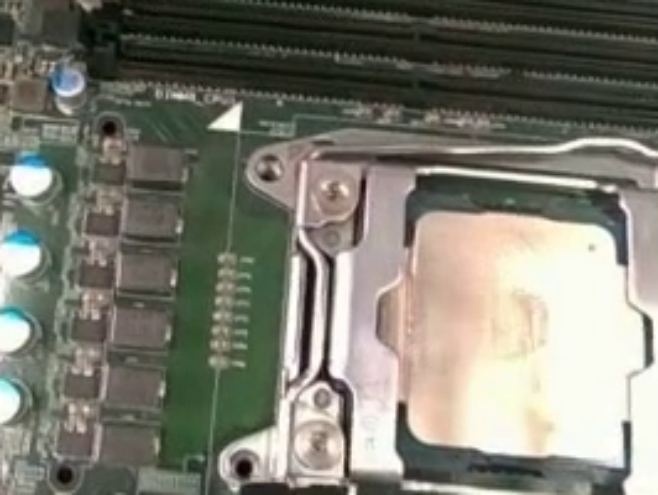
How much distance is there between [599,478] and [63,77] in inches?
4.83

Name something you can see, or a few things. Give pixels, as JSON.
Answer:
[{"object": "thin wire locking lever", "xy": [538, 149]}]

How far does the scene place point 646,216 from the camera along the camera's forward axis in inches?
7.62

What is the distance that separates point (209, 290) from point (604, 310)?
0.240ft

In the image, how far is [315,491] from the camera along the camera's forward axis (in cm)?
15.6

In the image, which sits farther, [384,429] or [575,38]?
[575,38]

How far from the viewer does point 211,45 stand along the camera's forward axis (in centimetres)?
19.4

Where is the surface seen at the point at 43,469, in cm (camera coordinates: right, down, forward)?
(-5.1, 4.0, 17.7)

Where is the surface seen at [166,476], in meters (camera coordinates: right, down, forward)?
(-0.029, 0.041, 0.179)

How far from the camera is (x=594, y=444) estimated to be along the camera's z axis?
183mm

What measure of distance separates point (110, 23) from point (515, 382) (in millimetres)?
100

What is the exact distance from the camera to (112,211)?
18.7 cm

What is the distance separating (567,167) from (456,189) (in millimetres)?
24

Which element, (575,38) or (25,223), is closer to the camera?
(25,223)

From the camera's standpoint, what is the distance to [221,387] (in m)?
0.183

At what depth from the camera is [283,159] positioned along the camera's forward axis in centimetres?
19.2

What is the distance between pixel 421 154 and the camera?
0.193m
